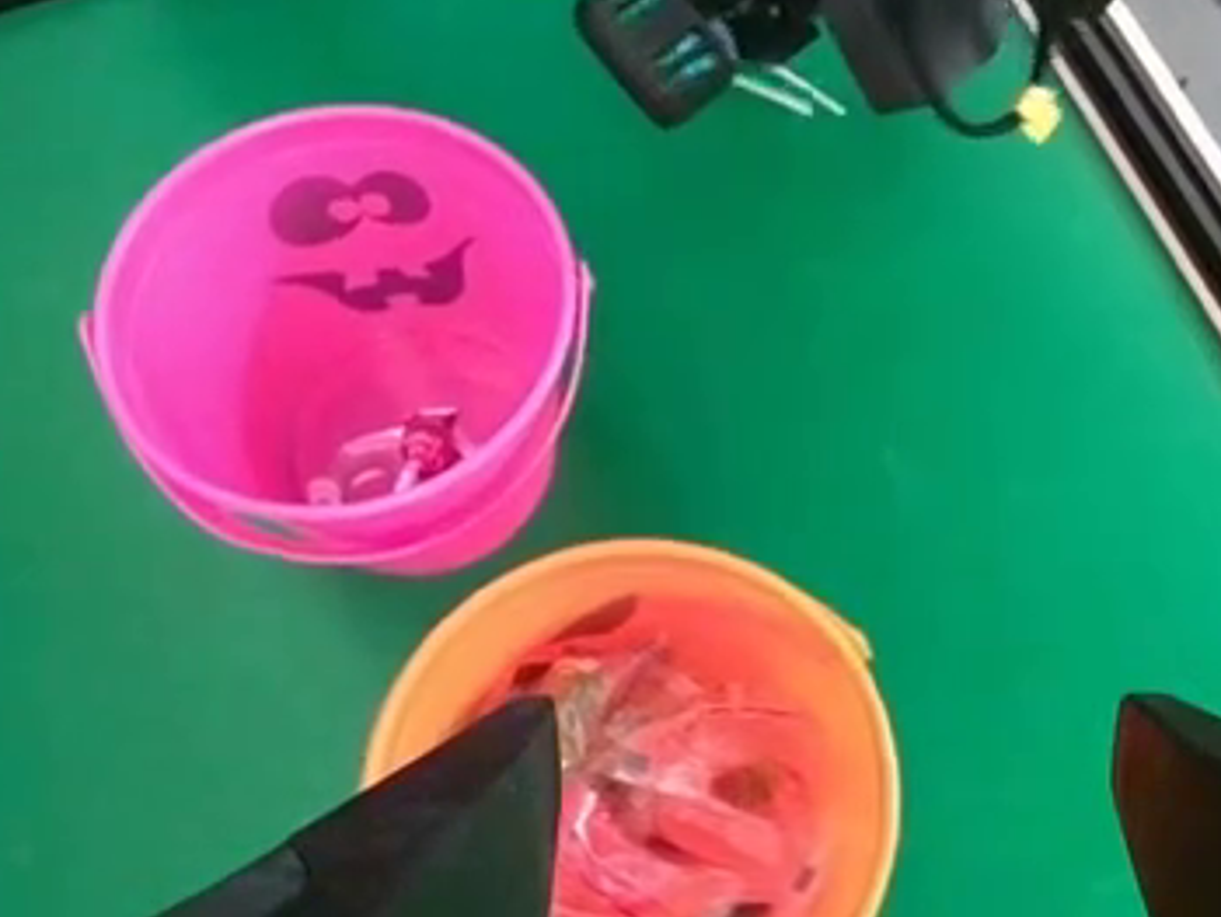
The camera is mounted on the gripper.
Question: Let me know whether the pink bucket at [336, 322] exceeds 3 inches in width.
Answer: Yes.

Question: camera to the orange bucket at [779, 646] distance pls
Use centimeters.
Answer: I'd say 34.9 centimeters.

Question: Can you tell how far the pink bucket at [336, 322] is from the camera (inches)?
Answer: Around 17.7 inches.

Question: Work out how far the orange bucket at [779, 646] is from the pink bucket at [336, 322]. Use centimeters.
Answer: The distance is about 23.4 centimeters.

